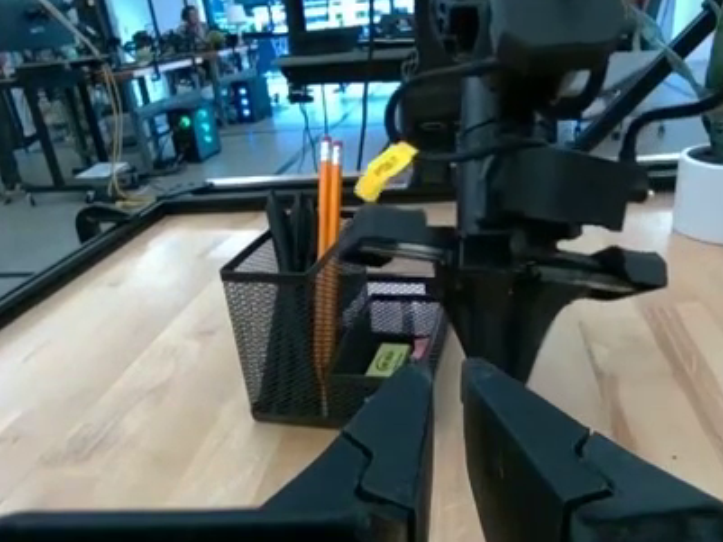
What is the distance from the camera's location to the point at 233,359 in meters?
0.440

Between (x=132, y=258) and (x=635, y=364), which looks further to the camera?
(x=132, y=258)

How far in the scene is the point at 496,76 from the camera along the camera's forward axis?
27.3cm

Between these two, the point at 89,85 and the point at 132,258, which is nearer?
the point at 132,258

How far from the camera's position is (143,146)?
419.7 cm

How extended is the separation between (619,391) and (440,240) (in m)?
0.156

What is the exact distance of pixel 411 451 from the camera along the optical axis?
0.070 m

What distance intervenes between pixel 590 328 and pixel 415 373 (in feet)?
1.176

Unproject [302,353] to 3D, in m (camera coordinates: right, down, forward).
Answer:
(-0.034, 0.048, 0.338)

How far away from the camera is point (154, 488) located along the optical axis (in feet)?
1.059

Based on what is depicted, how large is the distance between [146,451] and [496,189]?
254mm

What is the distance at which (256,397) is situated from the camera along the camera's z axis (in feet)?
1.176

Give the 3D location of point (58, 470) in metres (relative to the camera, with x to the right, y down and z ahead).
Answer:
(-0.177, 0.117, 0.346)

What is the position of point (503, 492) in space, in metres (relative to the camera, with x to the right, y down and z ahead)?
(0.020, 0.031, 0.079)

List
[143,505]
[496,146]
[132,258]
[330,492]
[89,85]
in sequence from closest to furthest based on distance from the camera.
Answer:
[330,492]
[496,146]
[143,505]
[132,258]
[89,85]

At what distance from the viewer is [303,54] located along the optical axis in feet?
4.523

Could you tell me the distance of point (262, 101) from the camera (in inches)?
185.32

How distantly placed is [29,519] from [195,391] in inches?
15.27

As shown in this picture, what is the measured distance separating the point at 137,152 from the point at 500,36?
4.465 meters

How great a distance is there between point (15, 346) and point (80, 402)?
0.136 meters

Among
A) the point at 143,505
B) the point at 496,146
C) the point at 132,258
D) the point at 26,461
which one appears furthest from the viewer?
the point at 132,258

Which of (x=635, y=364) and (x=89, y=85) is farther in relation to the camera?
(x=89, y=85)

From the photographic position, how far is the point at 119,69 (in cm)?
397.9
